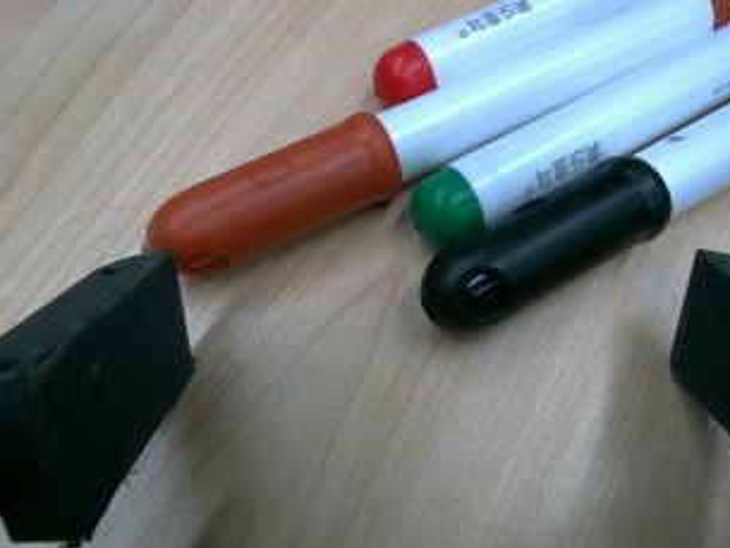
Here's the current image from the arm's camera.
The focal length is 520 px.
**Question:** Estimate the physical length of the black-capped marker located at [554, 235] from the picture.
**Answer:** approx. 4.8 centimeters

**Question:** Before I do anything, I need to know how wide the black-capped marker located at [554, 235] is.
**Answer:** approx. 1.4 centimeters

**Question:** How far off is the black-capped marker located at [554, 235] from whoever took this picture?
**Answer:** approx. 8.8 centimeters

